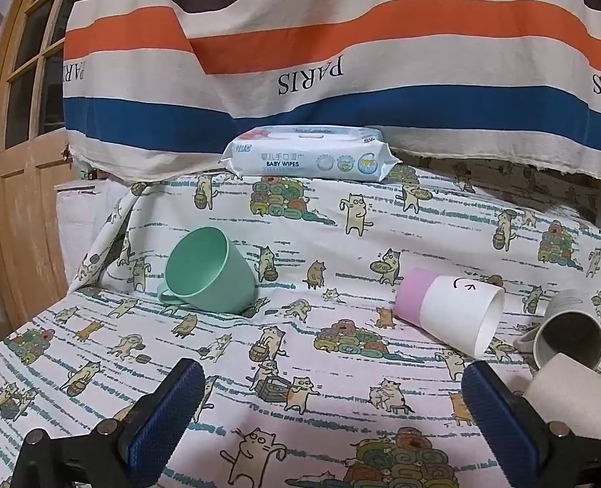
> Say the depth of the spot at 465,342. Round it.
I'd say 10 inches.
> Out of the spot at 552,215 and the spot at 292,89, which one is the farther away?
It would be the spot at 292,89.
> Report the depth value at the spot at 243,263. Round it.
14 inches or so.
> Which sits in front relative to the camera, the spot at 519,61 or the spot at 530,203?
the spot at 519,61
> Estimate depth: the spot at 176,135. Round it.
I'd say 15 inches.
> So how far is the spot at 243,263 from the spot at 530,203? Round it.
It's about 17 inches.
